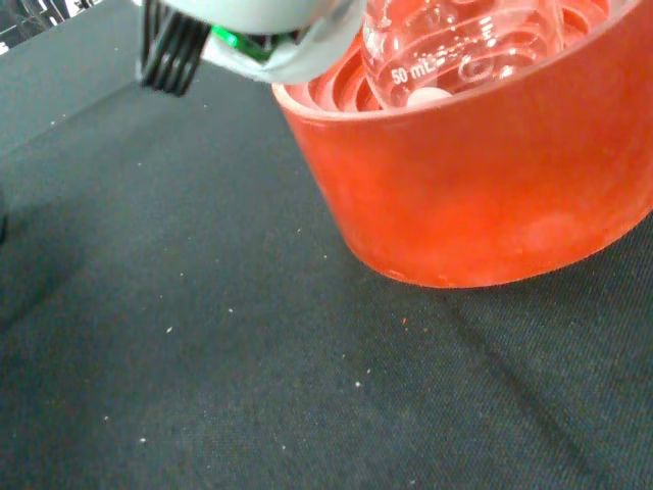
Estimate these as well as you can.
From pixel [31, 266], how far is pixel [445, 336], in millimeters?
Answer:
Best guess: 176 millimeters.
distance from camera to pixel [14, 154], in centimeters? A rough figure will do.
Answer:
Pixel [14, 154] sits about 36 centimeters away.
